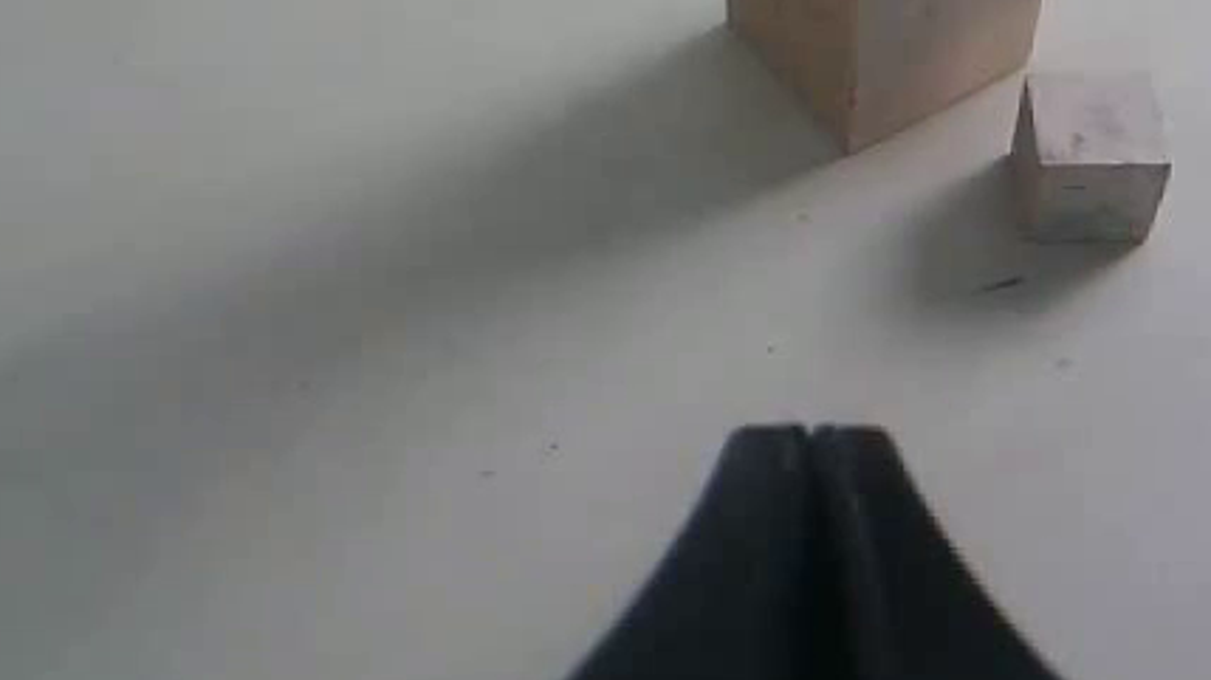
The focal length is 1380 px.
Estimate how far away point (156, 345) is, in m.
0.42
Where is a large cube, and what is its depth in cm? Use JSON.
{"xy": [873, 32], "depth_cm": 43.0}
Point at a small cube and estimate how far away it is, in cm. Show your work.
Position in the image: (1091, 165)
Edges: (1092, 77), (1092, 241)
Size in the image = 241 - 77 = 164 px
Physical size ≈ 5.2 cm
Distance = focal length × physical size / size in the image = 1380 × 5.2 / 164 = 43.8 cm
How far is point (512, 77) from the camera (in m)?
0.49
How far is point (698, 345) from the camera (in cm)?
41.9
